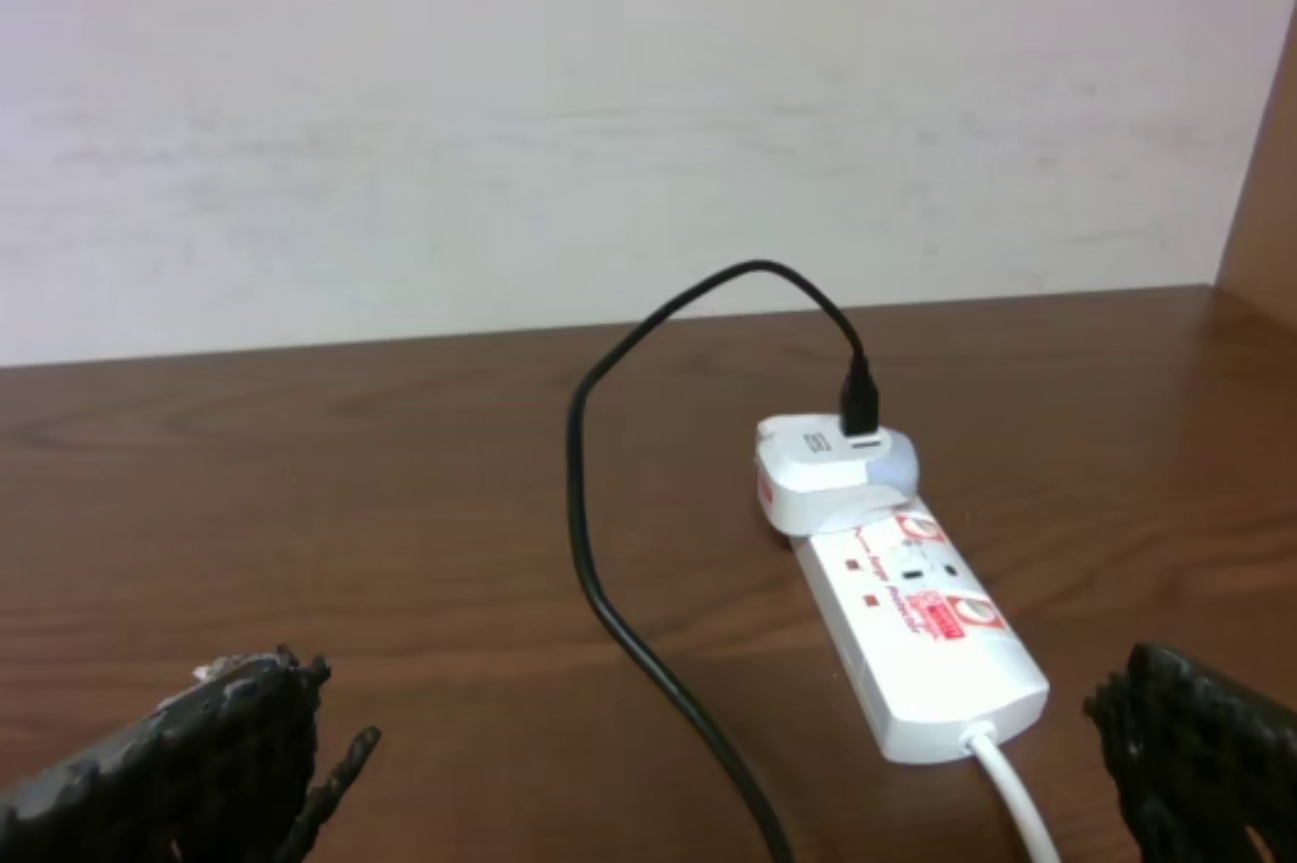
- Determine the physical width of the white adapter located at (837, 479).
A: 3 inches B: 4 inches
- A
